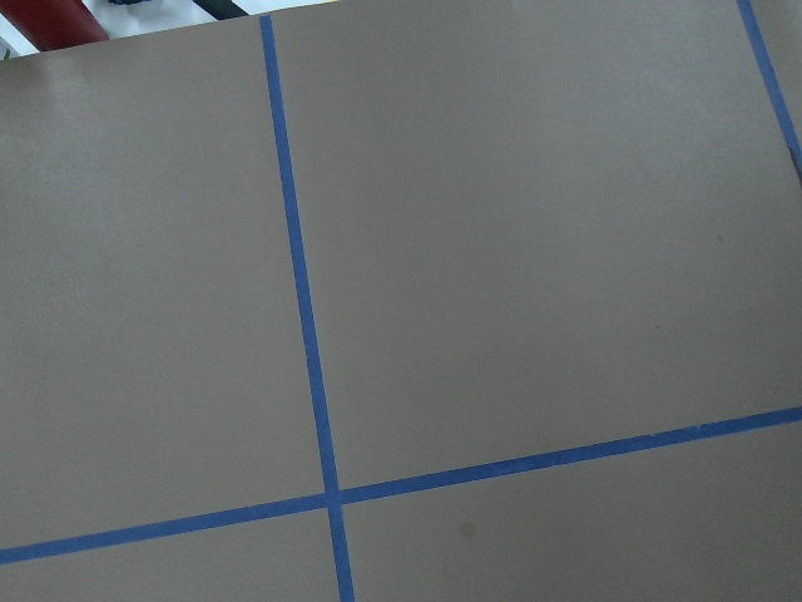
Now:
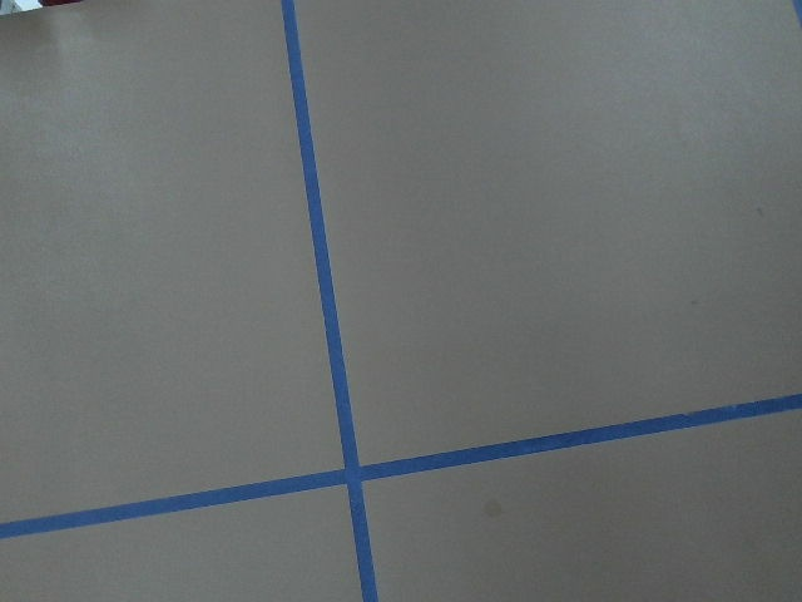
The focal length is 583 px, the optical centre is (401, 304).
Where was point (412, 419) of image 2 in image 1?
[390, 443]
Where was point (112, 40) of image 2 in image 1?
[101, 84]
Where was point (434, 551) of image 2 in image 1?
[412, 571]
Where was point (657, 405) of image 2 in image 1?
[625, 427]
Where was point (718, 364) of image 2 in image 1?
[683, 386]
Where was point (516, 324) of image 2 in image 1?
[489, 350]
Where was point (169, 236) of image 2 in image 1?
[156, 270]
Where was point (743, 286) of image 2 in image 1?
[706, 310]
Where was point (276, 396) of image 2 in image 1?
[259, 423]
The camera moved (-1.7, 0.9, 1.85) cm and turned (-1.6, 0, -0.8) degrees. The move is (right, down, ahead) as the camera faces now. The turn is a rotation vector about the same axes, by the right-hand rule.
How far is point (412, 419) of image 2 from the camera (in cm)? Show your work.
Same point in image 1: (390, 443)
Lens distortion: small
Corrected for the turn = (390, 443) rotated by (1.6, 0, 0.8) degrees = (388, 426)
Shift in x = 388 - 412 = -24 px
Pixels from centre = 388 - 401 = -13 px
Depth = (focal length * move right - pixels from centre * move ahead) / shift = (583 * (-1.7) - (-13) * 1.85) / (-24) = (-991.1 - (-24.05)) / (-24) = -967.05 / (-24) = 40.3 cm
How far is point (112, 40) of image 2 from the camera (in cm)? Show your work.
Same point in image 1: (101, 84)
Lens distortion: small
Corrected for the turn = (101, 84) rotated by (1.6, 0, 0.8) degrees = (101, 61)
Shift in y = 61 - 40 = 21 px
Pixels from centre = 61 - 304 = -243 px
Depth = (focal length * move down - pixels from centre * move ahead) / shift = (583 * 0.9 - (-243) * 1.85) / 21 = (524.7 - (-449.55)) / 21 = 974.25 / 21 = 46.4 cm
